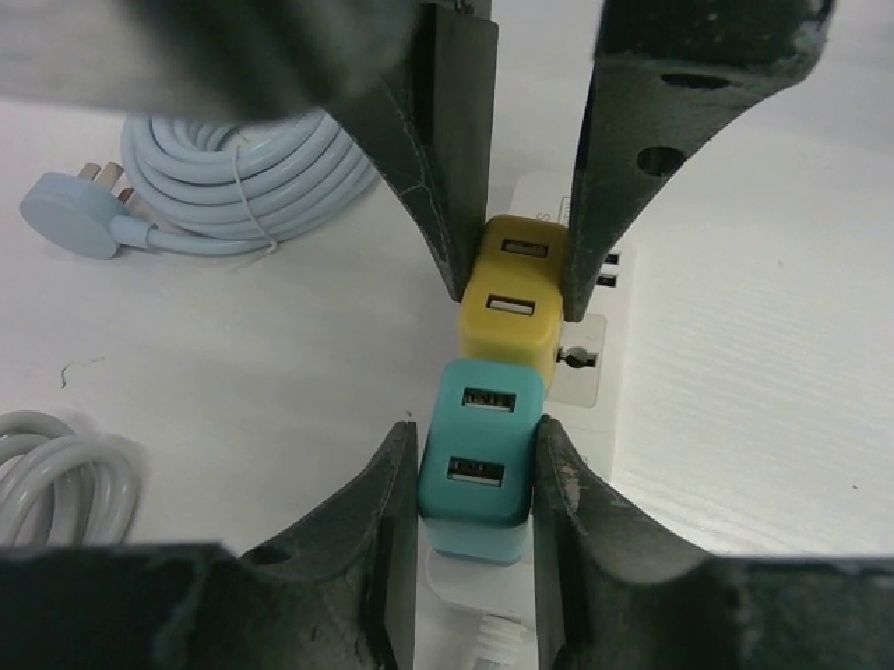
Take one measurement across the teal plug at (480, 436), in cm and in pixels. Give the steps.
Real size ≈ 4.9 cm
Edge pixels: (467, 557), (489, 362)
Size in the image = sqrt((489 - 467)^2 + (557 - 362)^2) = 196 px
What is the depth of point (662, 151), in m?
0.10
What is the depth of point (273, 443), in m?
0.22
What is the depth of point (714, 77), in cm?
7.0
